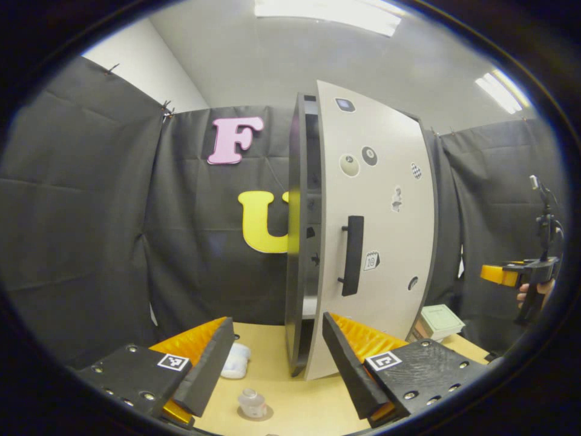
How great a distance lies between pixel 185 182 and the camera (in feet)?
2.856

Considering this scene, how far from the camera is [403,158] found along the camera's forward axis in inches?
18.40

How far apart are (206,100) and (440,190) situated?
3.166 m

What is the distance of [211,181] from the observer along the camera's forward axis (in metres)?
0.894

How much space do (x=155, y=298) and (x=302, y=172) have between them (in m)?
1.017

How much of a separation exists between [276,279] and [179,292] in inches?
20.28

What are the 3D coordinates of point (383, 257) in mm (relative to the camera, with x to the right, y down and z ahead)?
(231, 108, 431)

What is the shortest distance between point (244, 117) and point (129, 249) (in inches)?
40.74

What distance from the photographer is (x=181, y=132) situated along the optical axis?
907mm

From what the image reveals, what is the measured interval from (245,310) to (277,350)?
296mm

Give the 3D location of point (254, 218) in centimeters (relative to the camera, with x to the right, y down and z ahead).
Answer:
(-16.5, 0.2, 87.2)

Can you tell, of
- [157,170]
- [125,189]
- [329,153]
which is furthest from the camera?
[157,170]

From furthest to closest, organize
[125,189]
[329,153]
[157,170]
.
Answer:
[157,170] > [125,189] > [329,153]

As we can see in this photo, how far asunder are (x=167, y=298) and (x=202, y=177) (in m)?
0.753

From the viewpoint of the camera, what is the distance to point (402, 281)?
0.450m

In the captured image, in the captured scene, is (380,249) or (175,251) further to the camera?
(175,251)

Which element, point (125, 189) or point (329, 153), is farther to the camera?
point (125, 189)

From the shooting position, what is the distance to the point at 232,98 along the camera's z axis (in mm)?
2267

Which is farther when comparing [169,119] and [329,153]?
[169,119]

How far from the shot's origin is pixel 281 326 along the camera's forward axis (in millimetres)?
835

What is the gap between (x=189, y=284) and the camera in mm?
819

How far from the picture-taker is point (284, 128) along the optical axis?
99.5 centimetres

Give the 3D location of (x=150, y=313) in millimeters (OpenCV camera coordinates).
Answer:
(-719, 573, 693)
